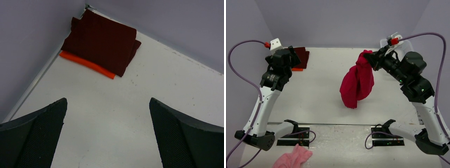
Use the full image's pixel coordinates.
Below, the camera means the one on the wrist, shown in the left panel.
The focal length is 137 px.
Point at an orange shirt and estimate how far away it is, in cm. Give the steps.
Pixel: (87, 63)
Opposite edges: (60, 52), (114, 76)
Apparent span = √((114 − 60)² + (76 − 52)²) = 59 px
Physical span ≈ 22.2 cm
Distance = focal length × physical span ÷ apparent span = 137 × 22.2 ÷ 59 = 51.5 cm
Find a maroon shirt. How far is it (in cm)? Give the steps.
Pixel: (101, 41)
Opposite edges: (71, 27), (134, 55)
Apparent span = √((134 − 71)² + (55 − 27)²) = 69 px
Physical span ≈ 27.7 cm
Distance = focal length × physical span ÷ apparent span = 137 × 27.7 ÷ 69 = 55.0 cm
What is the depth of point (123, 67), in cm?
52.2
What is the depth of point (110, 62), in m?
0.510
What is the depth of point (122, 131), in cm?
47.0
